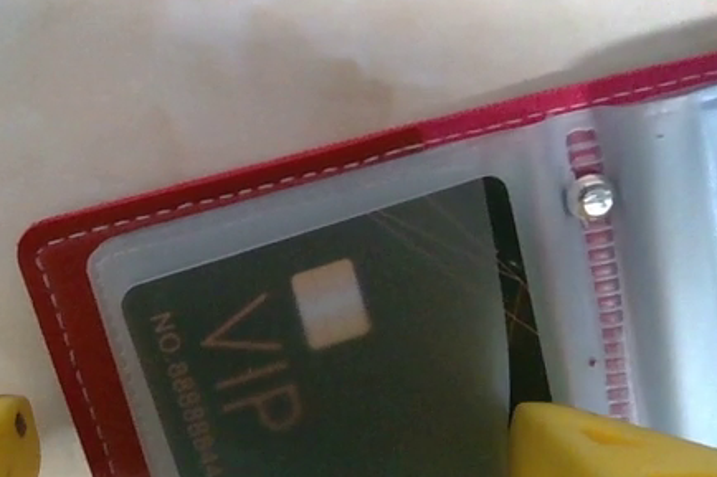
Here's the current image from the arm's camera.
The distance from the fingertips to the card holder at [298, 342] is 1.6 centimetres.
